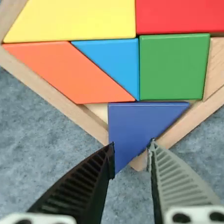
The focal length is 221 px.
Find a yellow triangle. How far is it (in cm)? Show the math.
Pixel: (72, 19)
Edge pixels: (15, 21), (135, 17)
Size in pixels = sqrt((135 - 15)**2 + (21 - 17)**2) = 120 px
Physical size ~ 5.9 cm
Depth = focal length * physical size / size in pixels = 221 * 5.9 / 120 = 10.9 cm
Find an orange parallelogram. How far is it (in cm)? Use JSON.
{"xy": [67, 71], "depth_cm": 11.9}
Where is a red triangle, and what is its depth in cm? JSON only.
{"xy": [200, 15], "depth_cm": 10.6}
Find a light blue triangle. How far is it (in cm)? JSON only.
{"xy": [111, 61], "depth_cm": 11.6}
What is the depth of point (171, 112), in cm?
12.8
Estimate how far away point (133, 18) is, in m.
0.11
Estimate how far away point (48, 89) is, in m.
0.12
